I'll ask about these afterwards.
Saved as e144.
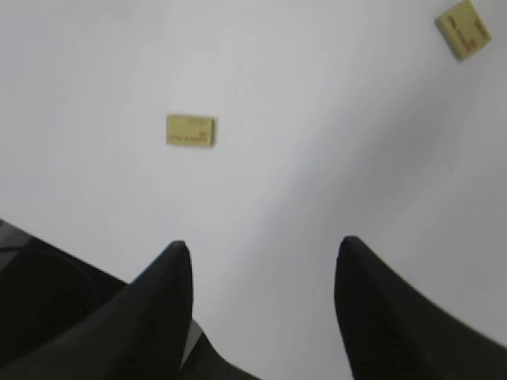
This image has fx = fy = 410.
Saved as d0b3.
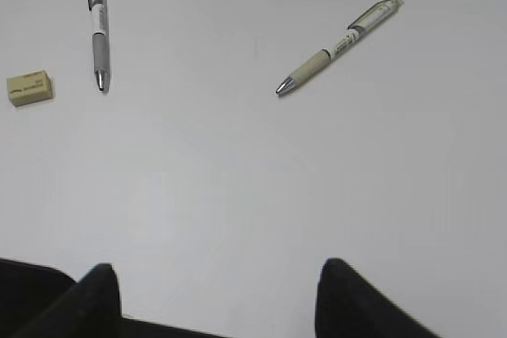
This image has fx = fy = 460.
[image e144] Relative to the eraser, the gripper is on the left.
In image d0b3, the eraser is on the left.
